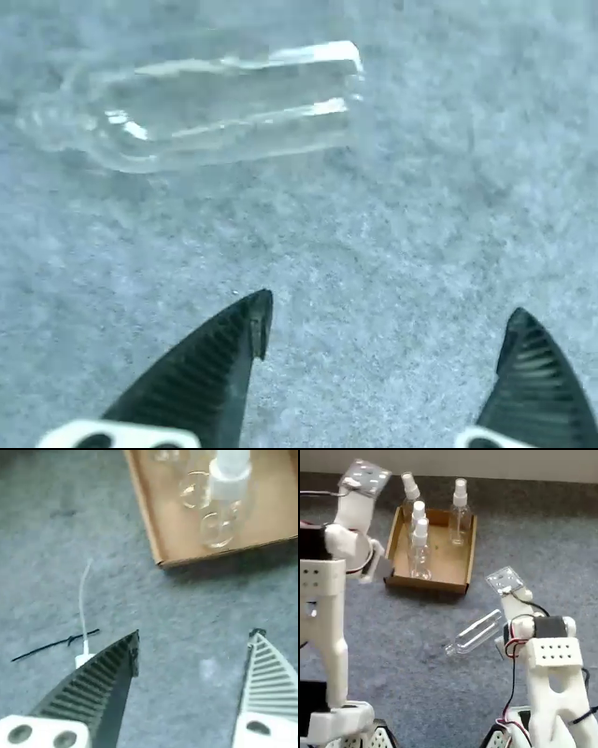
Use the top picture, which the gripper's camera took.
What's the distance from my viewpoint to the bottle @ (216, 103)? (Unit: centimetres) 16.0 cm
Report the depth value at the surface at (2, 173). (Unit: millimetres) 160 mm
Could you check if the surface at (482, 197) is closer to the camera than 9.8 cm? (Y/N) N
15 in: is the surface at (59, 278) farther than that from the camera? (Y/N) N
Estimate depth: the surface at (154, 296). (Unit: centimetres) 17.7 cm
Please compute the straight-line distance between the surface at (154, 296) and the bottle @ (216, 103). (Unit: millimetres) 83 mm
